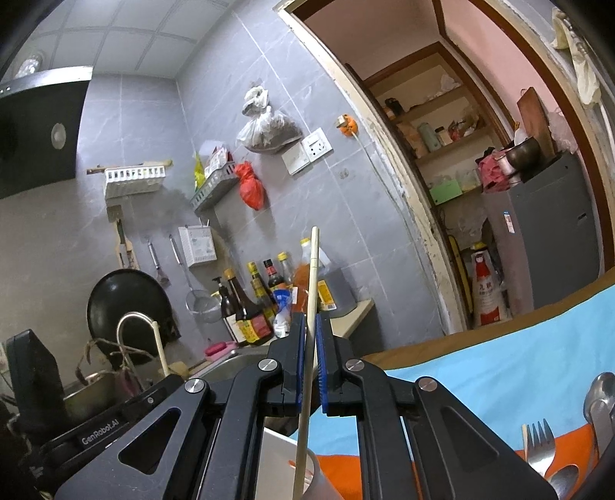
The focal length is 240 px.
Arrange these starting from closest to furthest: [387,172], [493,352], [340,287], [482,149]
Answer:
[493,352] → [387,172] → [340,287] → [482,149]

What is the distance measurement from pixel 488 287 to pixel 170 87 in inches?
92.92

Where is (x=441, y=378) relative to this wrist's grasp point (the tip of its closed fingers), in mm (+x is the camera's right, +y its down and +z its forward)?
(154, 101, 80)

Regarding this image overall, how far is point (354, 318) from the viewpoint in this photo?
2.001ft

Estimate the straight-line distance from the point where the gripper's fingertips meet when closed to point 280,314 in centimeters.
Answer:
58.8

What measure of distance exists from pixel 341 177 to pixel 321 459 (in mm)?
671

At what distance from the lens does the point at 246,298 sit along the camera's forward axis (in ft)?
2.48

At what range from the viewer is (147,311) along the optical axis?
2.051 feet

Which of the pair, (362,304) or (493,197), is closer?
(362,304)

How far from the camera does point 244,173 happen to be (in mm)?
800

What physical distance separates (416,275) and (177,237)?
34.19 inches

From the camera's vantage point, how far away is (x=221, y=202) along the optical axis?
987 mm

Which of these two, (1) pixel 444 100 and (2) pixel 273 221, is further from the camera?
(1) pixel 444 100

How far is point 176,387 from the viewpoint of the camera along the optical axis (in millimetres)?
155

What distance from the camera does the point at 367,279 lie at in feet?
2.31

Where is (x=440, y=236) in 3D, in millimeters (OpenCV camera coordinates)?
(394, -59, 606)

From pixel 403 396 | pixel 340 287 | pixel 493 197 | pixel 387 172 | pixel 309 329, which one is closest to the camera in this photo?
pixel 403 396

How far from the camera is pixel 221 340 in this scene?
842mm

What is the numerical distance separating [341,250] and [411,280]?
234mm

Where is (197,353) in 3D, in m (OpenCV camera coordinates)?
(-0.395, 0.353, 0.754)

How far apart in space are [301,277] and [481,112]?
187.3 centimetres

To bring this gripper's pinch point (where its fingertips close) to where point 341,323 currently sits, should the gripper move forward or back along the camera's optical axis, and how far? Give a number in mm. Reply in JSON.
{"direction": "forward", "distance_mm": 487}

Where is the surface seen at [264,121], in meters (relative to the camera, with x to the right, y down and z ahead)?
(-0.129, -0.433, 0.659)

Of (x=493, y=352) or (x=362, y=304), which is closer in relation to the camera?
(x=493, y=352)

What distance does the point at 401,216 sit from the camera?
609 millimetres

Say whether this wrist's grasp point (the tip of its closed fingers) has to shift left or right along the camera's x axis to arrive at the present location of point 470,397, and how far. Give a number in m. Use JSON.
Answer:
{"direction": "right", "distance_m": 0.164}

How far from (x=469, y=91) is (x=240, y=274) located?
6.809ft
